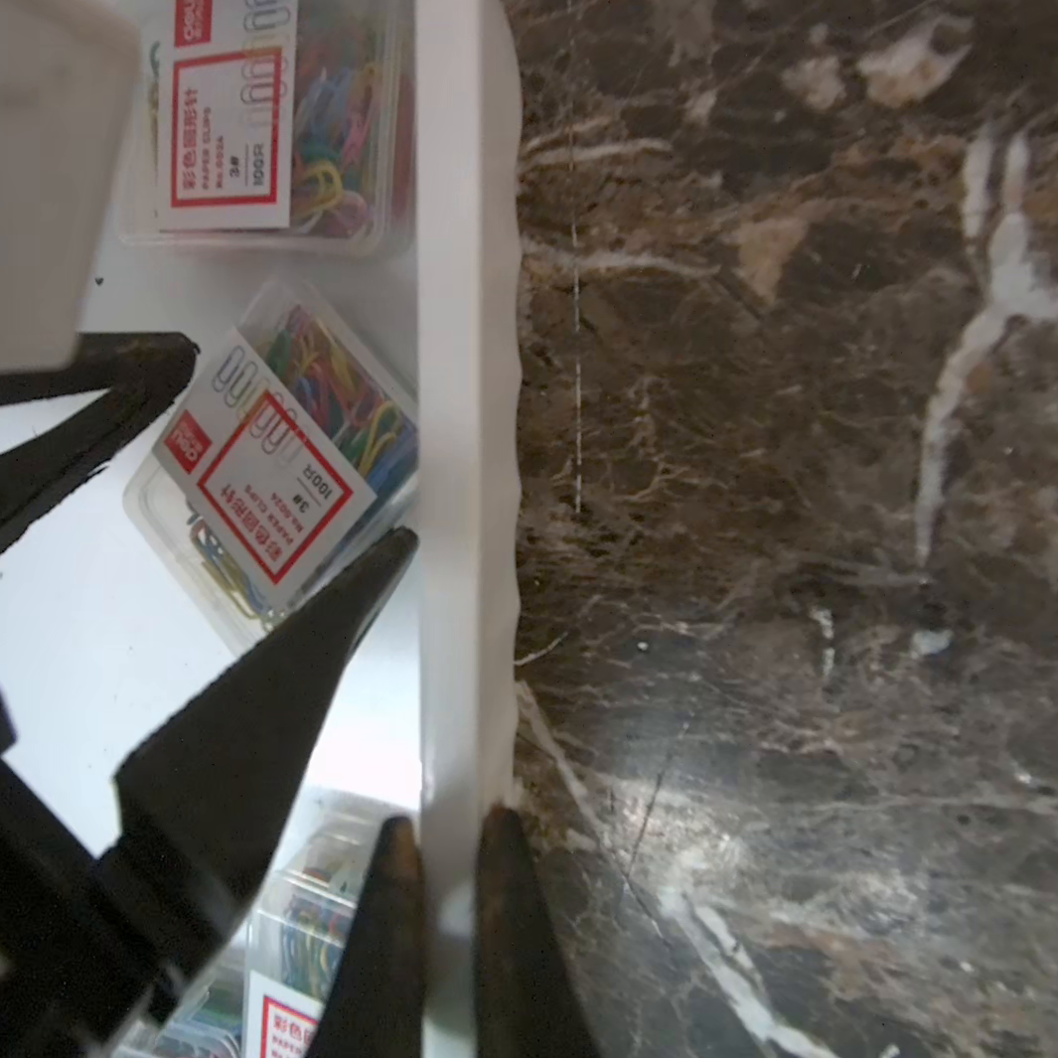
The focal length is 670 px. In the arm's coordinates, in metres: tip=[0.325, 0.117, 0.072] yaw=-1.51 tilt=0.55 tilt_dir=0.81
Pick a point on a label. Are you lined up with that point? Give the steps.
Label: pixel (225, 97)
Going straight down, the gripper lands at: (560, 696)
Offset right in the picture ≈ -0.066 m
Offset up in the picture ≈ 0.121 m
Picture right, in the arm's axes = (cos(yaw), sin(yaw)) = (cos(-1.51), sin(-1.51)) = (0.061, -0.998)
Picture up, in the arm's axes = (-sin(yaw), cos(yaw)) = (0.998, 0.061)
Move = offset right × picture right + offset up × picture up = -0.066 × (0.061, -0.998) + 0.121 × (0.998, 0.061) = (0.117, 0.073) m
New position = tip + move = (0.325, 0.117) + (0.117, 0.073) = (0.442, 0.190) m
Distance to move = √(0.117² + 0.073²) = 0.138 m
Lined up (within 0.02 m)? 0.138 ≥ 0.02, so no
